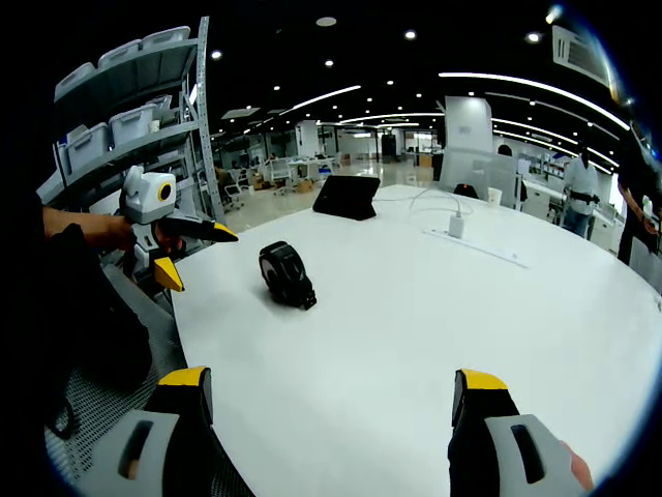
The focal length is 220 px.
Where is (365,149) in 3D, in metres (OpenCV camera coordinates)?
(0.823, -2.909, 5.045)

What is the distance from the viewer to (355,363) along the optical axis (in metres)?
0.229

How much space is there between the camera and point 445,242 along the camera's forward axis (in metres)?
0.474

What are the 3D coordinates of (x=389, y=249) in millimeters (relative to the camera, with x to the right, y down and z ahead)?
(121, -31, 462)

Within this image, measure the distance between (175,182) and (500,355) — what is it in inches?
19.75

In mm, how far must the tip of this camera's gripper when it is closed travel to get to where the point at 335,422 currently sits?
99

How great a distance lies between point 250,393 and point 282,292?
0.526ft

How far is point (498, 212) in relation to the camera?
67.3cm

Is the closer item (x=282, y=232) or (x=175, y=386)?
(x=175, y=386)

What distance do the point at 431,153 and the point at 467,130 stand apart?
120.3 cm

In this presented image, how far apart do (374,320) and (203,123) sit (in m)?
1.065

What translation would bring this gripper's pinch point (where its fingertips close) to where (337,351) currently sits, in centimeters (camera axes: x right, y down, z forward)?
(0.1, 4.3, 12.1)

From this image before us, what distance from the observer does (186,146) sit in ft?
3.522

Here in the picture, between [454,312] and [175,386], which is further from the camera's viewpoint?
[454,312]

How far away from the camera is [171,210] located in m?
0.258

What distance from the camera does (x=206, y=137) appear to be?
0.775m

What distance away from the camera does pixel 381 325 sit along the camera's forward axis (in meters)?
0.277

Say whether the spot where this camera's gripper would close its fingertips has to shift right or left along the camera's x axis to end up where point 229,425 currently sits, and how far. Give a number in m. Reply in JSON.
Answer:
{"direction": "left", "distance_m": 0.111}

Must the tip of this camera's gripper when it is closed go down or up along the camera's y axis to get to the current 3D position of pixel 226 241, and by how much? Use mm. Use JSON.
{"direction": "up", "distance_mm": 94}

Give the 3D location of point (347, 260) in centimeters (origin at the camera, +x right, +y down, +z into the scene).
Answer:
(2.7, -0.5, 43.2)

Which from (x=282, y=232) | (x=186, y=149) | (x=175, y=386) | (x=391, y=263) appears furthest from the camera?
(x=186, y=149)

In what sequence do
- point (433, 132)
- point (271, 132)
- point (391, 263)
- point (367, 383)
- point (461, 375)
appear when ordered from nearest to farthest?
point (461, 375), point (367, 383), point (391, 263), point (433, 132), point (271, 132)

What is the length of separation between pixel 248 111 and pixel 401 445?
19.194 feet

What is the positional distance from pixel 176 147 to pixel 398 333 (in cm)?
161.2

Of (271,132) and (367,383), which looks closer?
(367,383)

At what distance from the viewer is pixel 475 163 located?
0.907 metres

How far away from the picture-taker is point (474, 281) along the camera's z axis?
0.335 meters
